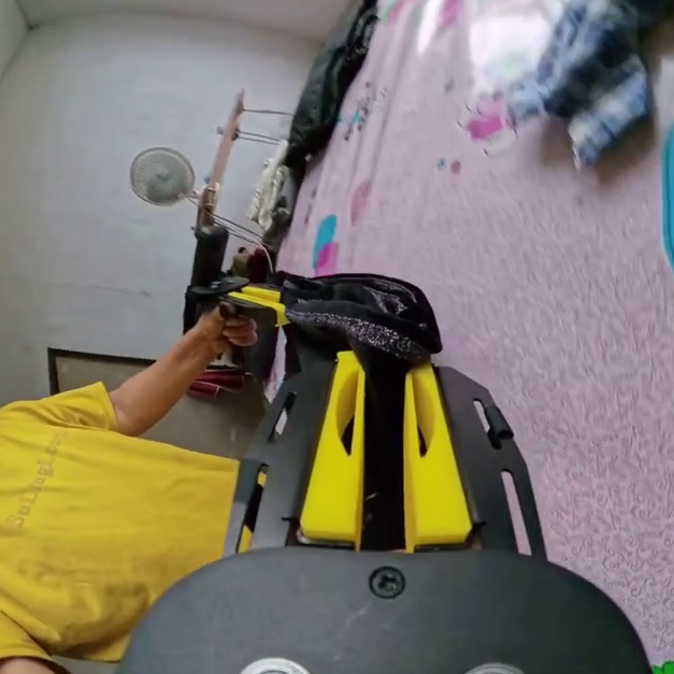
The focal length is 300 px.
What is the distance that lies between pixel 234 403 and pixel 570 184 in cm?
220.8

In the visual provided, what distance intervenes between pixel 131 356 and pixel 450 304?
6.545 feet

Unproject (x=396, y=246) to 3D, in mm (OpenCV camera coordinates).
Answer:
(73, -115, 366)

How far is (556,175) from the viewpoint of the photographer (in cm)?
16.6

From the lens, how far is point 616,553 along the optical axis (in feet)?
0.307

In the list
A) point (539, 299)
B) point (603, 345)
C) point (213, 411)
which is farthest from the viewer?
point (213, 411)

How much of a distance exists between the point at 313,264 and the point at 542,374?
616 mm

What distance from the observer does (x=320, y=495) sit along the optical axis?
64 mm

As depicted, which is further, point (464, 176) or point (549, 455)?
point (464, 176)

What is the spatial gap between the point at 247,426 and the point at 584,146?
2.314m

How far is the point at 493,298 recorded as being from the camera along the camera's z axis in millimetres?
218

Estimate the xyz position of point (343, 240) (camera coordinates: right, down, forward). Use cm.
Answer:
(0.9, -18.0, 54.6)

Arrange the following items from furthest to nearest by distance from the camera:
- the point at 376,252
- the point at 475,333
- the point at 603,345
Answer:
the point at 376,252 > the point at 475,333 > the point at 603,345

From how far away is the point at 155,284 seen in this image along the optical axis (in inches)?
64.23

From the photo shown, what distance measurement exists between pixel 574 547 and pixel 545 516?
3.0 centimetres

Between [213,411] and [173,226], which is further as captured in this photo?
[213,411]

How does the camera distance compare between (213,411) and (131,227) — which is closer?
(131,227)

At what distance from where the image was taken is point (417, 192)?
1.095 ft

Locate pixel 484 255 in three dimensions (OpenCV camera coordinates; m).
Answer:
(0.124, -0.071, 0.231)

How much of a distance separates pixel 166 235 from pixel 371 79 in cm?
147.5

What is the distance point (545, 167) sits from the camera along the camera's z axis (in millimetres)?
174

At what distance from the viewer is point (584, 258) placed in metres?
0.147

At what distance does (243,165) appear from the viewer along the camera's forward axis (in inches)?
61.61
